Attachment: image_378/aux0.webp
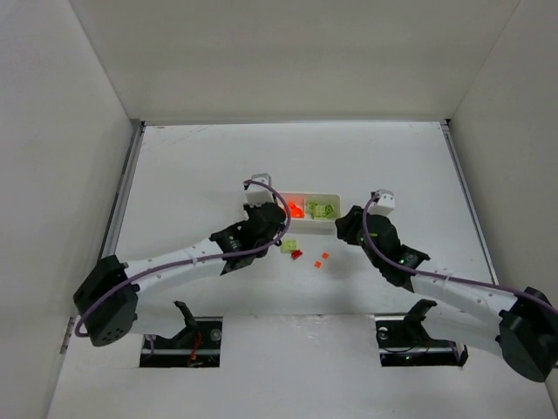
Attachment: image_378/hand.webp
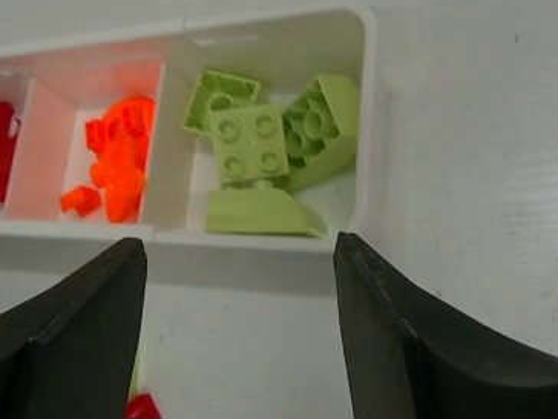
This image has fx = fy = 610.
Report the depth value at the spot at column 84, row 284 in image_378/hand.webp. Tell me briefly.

10.9 centimetres from the camera.

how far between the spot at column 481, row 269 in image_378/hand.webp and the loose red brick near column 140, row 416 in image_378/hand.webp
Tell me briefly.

Around 17.1 centimetres.

